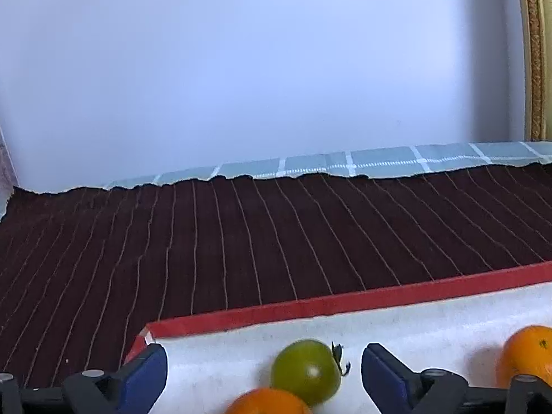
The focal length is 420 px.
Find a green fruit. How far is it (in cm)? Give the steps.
Position in the image: (307, 369)
Edges: (279, 352), (340, 383)
Size in pixels = √((340 - 279)² + (383 - 352)²) = 68 px
True size ≈ 3.4 cm
Distance = focal length · true size / size in pixels = 420 · 3.4 / 68 = 21.0 cm
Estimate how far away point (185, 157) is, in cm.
87.5
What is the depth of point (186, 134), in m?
0.849
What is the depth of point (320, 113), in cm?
77.2
